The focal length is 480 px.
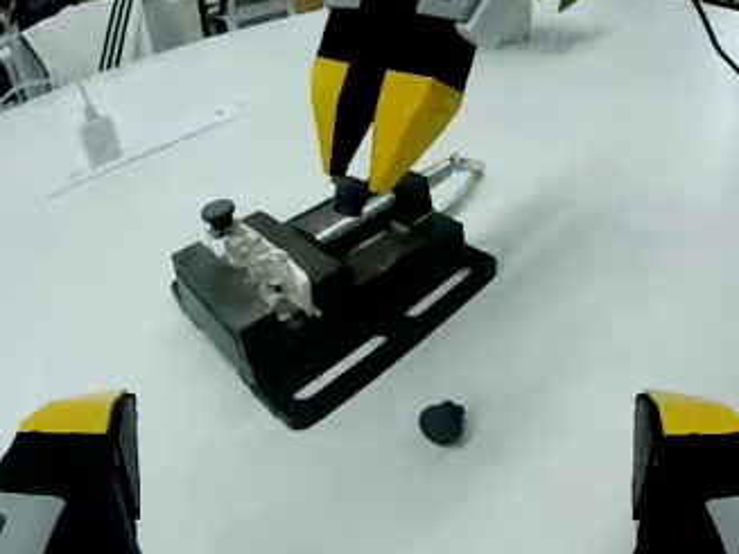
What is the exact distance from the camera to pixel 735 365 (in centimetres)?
19.3

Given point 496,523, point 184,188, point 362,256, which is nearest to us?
point 496,523

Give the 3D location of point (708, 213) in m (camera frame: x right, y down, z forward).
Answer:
(0.255, -0.037, 0.293)

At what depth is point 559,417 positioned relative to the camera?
0.20 meters

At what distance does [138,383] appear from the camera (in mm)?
229

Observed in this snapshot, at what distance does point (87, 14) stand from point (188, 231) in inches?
38.07

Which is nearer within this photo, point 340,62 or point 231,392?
point 340,62

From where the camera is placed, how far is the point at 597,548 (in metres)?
0.14

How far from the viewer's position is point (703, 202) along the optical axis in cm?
30.5

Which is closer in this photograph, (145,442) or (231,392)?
(145,442)

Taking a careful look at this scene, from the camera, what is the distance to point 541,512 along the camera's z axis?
163mm

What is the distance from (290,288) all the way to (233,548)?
119 mm

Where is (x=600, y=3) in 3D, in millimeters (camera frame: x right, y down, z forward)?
(665, -752, 1082)

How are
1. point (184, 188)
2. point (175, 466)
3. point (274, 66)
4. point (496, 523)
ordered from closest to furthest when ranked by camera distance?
point (496, 523)
point (175, 466)
point (184, 188)
point (274, 66)

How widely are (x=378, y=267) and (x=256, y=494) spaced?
0.419ft

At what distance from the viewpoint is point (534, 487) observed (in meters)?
0.17

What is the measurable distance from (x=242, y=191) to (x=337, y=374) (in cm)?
21.3

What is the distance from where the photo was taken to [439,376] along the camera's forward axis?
0.22 m

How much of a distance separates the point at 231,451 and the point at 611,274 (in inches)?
8.93

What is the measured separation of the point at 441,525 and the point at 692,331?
167 mm

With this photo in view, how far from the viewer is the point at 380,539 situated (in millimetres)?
163

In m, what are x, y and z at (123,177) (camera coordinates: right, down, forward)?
(-0.250, -0.092, 0.431)
